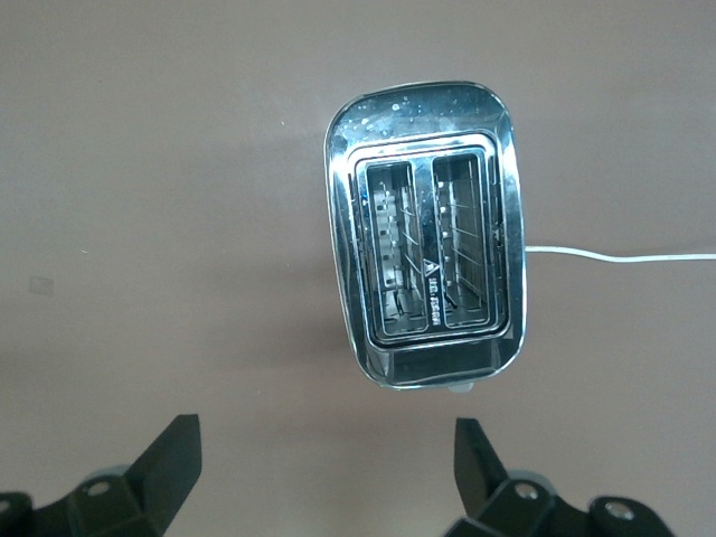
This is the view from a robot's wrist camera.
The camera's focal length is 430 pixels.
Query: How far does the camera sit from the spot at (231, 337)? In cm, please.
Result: 55.1
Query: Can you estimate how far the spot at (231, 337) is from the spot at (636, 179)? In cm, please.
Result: 53.6
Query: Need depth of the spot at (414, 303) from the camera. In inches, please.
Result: 15.6
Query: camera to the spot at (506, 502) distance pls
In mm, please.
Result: 101
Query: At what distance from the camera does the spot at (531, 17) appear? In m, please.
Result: 0.487
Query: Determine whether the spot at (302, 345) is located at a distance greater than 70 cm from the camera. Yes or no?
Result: No
